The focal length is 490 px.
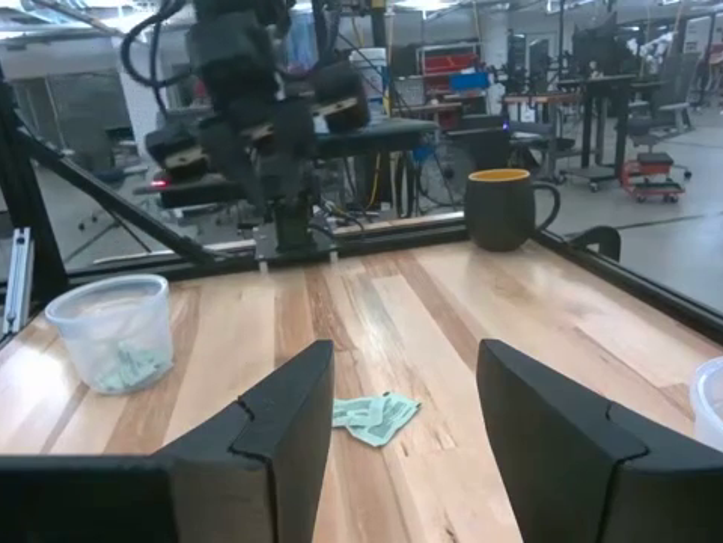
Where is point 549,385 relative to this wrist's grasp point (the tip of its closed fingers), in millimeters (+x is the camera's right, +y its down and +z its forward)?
(21, 0, -27)

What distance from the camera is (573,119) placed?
3879 millimetres

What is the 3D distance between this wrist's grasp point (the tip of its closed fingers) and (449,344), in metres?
0.393

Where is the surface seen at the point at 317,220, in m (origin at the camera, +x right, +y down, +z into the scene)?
(-0.072, -0.082, 0.801)

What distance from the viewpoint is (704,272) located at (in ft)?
9.131

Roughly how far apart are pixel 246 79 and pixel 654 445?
384 mm

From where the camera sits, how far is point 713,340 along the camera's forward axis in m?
0.453

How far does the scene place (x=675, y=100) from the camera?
3.941 metres

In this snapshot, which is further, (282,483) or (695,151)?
(695,151)

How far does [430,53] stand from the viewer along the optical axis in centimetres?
362.9

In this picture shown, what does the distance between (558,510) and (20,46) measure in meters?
4.812

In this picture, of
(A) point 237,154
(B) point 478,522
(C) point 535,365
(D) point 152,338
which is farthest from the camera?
(D) point 152,338

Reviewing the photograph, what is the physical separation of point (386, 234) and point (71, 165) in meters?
0.485

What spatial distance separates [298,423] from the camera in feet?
0.234

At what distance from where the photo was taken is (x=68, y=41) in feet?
12.023

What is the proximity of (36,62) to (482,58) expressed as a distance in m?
3.357

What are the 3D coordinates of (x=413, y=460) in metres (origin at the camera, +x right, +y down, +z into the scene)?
(0.037, 0.133, 0.344)

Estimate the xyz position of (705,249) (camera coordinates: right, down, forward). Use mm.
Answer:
(2179, -138, 3070)

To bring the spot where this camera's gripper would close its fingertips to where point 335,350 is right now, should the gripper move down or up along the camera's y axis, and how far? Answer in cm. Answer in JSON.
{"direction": "down", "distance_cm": 6.1}

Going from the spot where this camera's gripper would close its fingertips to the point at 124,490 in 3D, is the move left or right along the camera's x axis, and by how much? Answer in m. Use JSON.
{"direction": "left", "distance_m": 0.028}

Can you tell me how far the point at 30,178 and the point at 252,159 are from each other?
44.9cm

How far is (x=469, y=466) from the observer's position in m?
0.334

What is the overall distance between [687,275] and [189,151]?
3.088 m

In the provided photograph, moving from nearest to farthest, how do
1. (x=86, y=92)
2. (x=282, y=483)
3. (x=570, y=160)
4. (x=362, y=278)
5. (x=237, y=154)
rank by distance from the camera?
1. (x=282, y=483)
2. (x=237, y=154)
3. (x=362, y=278)
4. (x=86, y=92)
5. (x=570, y=160)

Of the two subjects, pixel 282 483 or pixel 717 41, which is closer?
pixel 282 483

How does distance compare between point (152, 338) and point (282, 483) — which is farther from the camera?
point (152, 338)

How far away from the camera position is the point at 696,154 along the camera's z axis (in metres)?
4.138
